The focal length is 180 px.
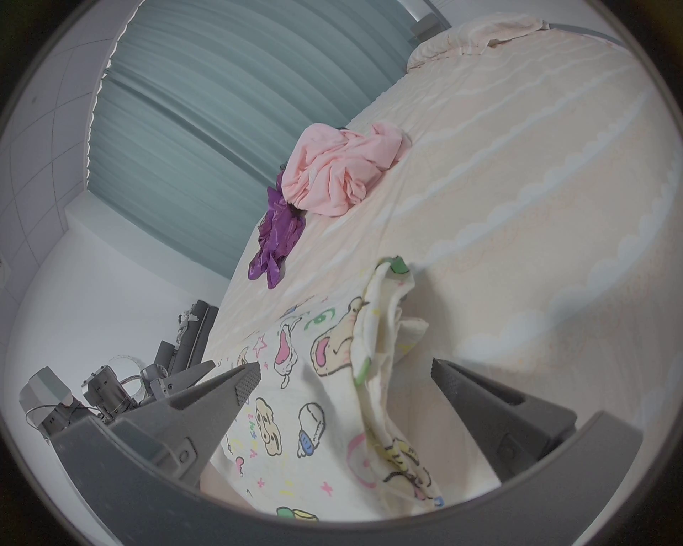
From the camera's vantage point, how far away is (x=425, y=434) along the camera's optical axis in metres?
0.08

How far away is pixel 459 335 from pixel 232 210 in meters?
2.04

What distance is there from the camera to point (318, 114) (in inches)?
42.05

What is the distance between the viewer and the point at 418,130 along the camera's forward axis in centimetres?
23.8

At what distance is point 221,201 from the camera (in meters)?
1.54

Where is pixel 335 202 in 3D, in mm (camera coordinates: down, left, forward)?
(-106, 9, 265)

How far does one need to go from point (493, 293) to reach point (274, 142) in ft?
5.35

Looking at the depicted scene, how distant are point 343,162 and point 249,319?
1.211 ft

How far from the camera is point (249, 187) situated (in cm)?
146.3

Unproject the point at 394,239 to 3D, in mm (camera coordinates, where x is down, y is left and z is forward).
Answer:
(-32, -50, 167)

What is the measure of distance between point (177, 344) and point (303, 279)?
2409 millimetres

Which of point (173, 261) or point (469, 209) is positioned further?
point (173, 261)

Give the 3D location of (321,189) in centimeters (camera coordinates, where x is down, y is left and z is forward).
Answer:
(-13.8, 3.2, 28.5)

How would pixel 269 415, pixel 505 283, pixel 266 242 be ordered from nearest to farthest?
pixel 505 283 < pixel 269 415 < pixel 266 242

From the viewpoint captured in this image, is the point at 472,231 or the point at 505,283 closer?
the point at 505,283

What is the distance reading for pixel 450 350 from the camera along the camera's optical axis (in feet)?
0.30

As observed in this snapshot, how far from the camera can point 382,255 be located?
0.560 ft

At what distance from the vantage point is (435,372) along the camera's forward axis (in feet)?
0.28

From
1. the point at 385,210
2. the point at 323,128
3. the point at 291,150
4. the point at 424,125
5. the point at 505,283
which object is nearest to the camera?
the point at 505,283

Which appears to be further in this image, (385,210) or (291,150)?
(291,150)

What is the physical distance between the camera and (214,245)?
6.348 ft

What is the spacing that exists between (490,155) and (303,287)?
267mm

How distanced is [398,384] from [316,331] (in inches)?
2.49
